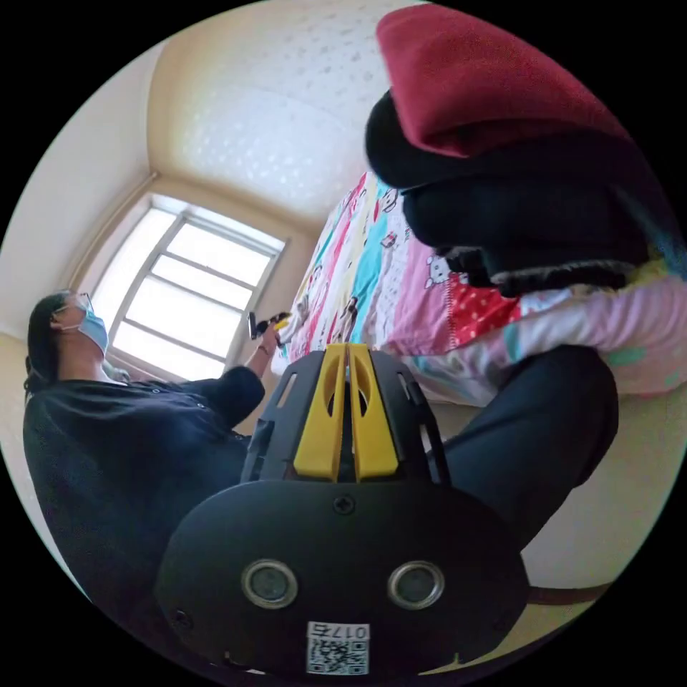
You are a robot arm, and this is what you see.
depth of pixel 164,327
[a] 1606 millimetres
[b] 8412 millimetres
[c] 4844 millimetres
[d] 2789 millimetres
[a] 1606 millimetres
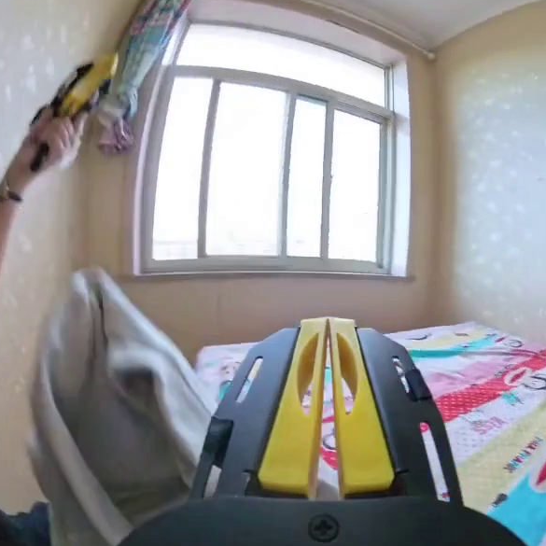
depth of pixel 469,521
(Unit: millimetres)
26 millimetres
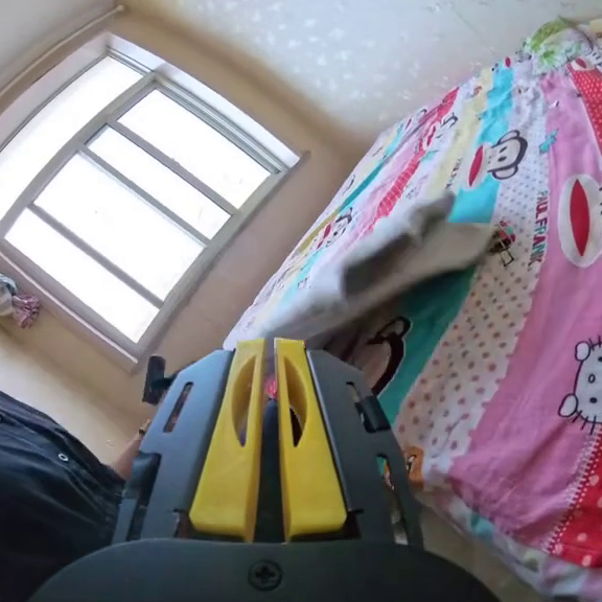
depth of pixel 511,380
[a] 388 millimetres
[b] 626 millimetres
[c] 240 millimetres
[c] 240 millimetres
